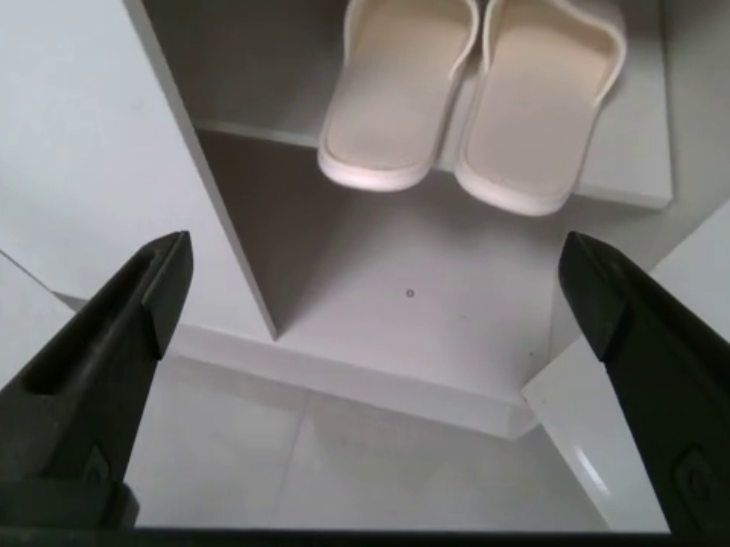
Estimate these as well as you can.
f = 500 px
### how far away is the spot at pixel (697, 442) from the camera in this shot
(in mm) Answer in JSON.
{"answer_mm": 80}

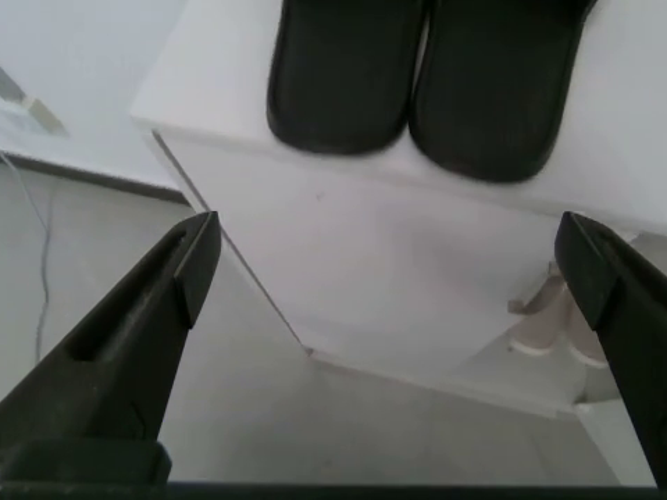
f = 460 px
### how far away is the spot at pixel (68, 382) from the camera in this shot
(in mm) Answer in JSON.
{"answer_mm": 74}

